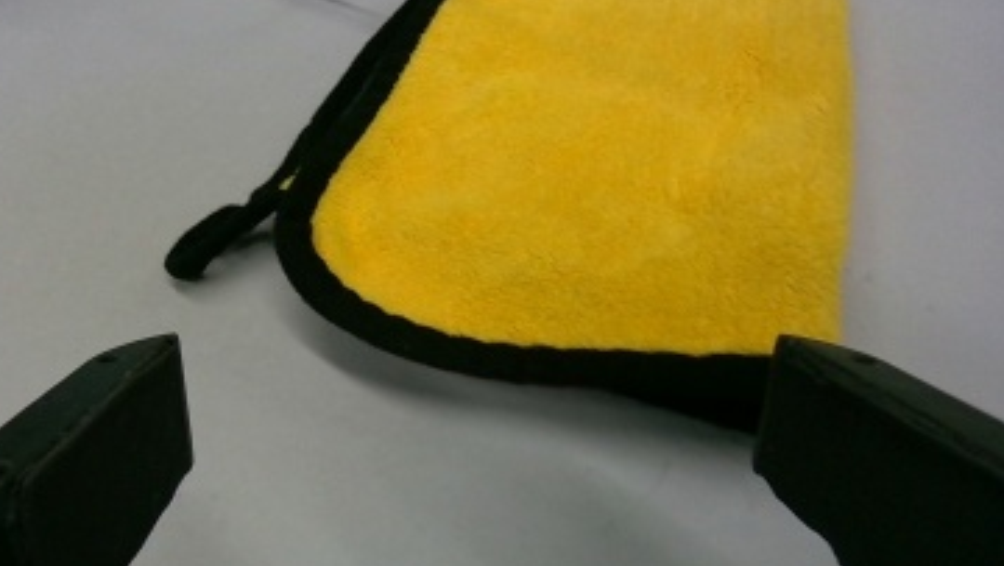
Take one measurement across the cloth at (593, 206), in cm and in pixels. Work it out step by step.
Real size ≈ 16.5 cm
Edge pixels: (244, 206), (849, 206)
Size in pixels = 849 - 244 = 605 px
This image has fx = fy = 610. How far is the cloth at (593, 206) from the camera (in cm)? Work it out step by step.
Depth = focal length * real size / size in pixels = 610 * 16.5 / 605 = 16.6 cm
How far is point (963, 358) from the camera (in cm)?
14.5
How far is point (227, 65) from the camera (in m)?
0.263
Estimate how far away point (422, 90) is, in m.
0.204
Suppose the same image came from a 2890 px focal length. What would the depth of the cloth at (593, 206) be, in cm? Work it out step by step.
Depth = focal length * real size / size in pixels = 2890 * 16.5 / 605 = 78.8 cm
